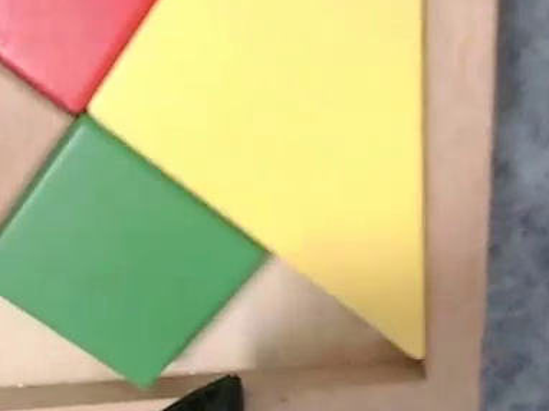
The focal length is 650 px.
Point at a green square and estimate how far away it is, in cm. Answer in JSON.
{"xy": [115, 247], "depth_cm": 11.1}
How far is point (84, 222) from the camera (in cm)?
10.9
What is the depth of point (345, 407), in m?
0.124
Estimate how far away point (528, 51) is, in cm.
9.9
